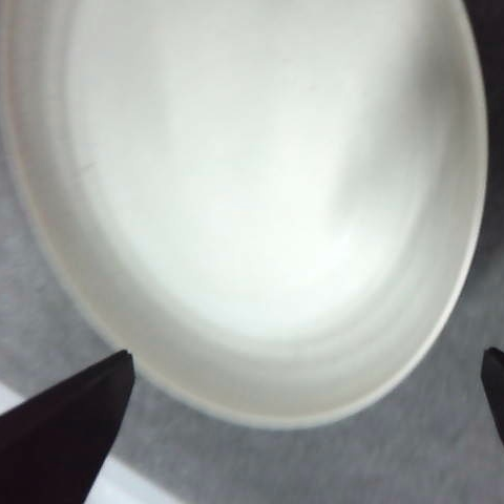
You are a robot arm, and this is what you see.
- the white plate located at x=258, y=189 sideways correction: Left 2.0 centimeters.
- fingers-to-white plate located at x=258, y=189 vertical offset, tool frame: Up 2.7 centimeters.
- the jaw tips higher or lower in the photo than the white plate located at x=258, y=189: Lower.
